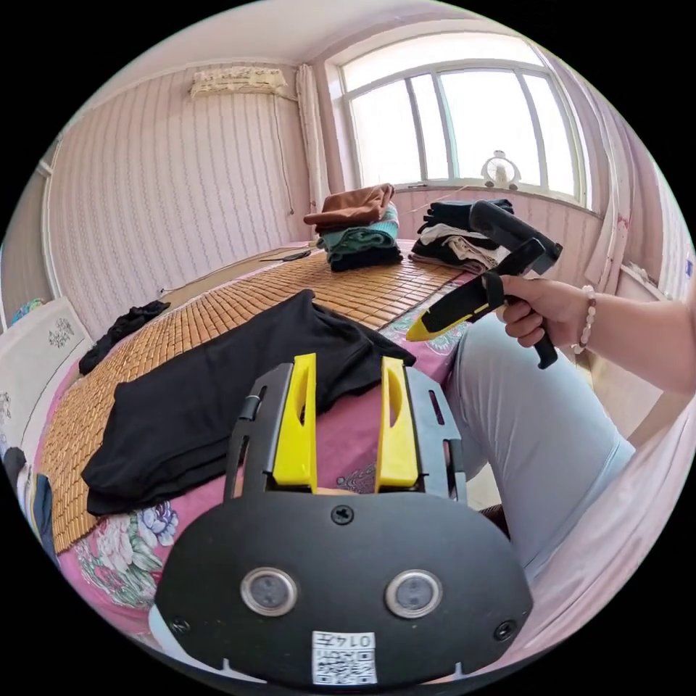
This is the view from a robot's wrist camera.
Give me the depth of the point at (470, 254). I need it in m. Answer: Somewhere near 0.592 m.
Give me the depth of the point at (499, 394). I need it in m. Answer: Somewhere near 0.267 m.
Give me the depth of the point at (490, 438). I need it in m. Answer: Somewhere near 0.268 m.
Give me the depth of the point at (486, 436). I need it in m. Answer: Somewhere near 0.277 m.
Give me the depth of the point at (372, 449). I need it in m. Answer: Somewhere near 0.263 m.
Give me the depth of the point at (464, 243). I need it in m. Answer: Somewhere near 0.600 m.
